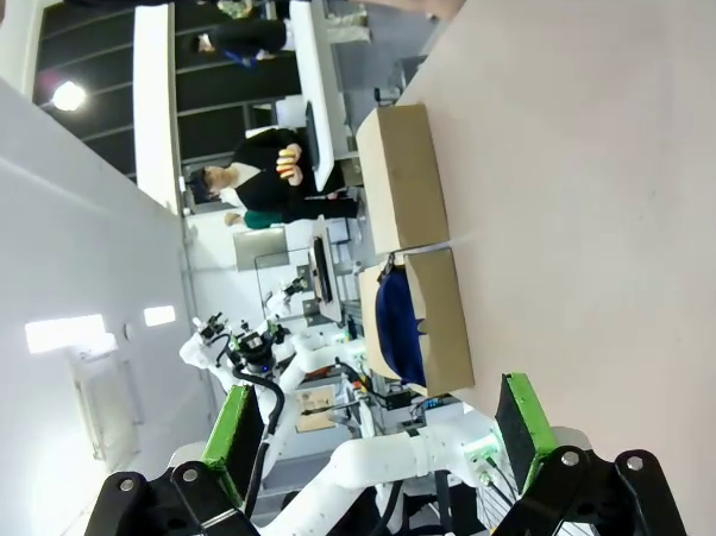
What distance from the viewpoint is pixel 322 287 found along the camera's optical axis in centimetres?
251.0

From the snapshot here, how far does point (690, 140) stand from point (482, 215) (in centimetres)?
35.9

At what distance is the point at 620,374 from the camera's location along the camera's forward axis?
1.139 ft

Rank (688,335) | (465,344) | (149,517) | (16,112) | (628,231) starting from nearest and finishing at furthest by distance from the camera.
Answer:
1. (149,517)
2. (688,335)
3. (628,231)
4. (465,344)
5. (16,112)

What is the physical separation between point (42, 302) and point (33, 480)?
3.374ft

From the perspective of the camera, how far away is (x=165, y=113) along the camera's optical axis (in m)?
4.968

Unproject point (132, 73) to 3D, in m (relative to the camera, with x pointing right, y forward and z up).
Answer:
(-2.932, 4.777, 2.574)

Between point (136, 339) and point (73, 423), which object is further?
point (136, 339)

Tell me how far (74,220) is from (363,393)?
2326 millimetres

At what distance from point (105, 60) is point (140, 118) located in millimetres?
1057

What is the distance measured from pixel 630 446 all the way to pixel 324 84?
1.799 meters

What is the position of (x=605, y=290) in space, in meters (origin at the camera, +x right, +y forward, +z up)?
(0.230, 0.359, -0.020)

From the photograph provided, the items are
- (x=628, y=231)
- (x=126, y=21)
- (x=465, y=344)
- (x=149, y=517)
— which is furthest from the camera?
(x=126, y=21)

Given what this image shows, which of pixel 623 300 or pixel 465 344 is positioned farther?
pixel 465 344

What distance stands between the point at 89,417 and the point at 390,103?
257.8cm

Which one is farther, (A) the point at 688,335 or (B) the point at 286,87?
(B) the point at 286,87

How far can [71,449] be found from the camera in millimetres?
1993

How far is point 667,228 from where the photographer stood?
10.78 inches

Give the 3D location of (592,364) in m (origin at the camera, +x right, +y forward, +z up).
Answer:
(0.238, 0.389, -0.096)

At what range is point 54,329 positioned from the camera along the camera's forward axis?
2149mm

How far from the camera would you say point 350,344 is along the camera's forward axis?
2.446 m

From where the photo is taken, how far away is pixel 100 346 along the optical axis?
2.732m

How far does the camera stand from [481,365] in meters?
0.664
